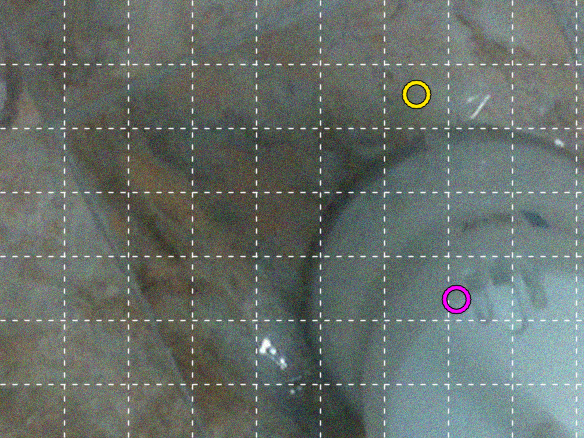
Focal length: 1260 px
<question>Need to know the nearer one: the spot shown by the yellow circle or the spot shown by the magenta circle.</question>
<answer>spot shown by the magenta circle</answer>
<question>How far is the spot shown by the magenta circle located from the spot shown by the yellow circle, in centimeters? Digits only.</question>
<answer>17.1</answer>
